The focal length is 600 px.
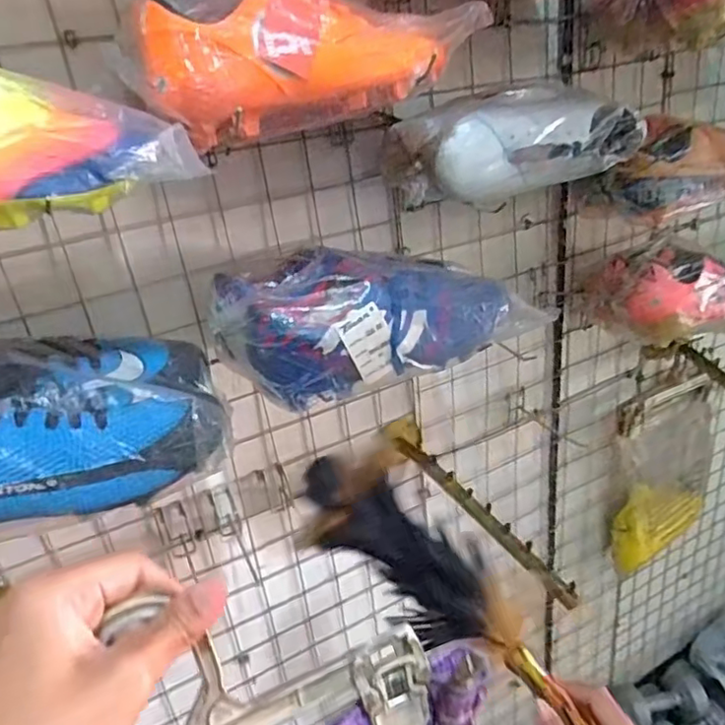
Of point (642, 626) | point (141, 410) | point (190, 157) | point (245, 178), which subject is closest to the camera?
point (190, 157)

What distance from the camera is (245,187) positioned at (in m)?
0.590

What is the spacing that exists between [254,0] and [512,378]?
60.0 centimetres

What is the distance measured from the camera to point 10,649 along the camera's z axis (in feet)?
0.712

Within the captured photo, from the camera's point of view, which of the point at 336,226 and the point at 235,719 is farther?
the point at 336,226

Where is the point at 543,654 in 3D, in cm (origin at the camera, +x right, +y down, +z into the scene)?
(33.8, 54.6, 111.8)

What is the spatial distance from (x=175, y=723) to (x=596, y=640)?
0.850 metres

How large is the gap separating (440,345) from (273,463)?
290 mm

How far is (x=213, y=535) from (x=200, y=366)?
276 millimetres

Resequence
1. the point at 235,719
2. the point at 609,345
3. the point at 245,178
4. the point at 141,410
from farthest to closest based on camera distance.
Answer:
1. the point at 609,345
2. the point at 245,178
3. the point at 141,410
4. the point at 235,719

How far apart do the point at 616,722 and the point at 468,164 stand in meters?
0.451

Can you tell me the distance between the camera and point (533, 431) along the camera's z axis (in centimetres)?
91.7

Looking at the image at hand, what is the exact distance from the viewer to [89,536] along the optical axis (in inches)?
25.12

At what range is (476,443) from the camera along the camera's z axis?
0.869 meters

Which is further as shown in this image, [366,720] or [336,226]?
[336,226]

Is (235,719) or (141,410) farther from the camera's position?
(141,410)

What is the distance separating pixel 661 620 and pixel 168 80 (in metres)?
1.465

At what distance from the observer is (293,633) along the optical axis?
0.839 m

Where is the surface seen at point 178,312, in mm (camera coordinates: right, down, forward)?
(-183, -49, 594)

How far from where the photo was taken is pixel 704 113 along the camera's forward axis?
0.861 metres

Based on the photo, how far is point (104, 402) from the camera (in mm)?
431

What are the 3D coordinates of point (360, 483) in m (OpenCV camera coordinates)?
(-0.002, 0.092, 0.457)

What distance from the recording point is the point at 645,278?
0.724 m
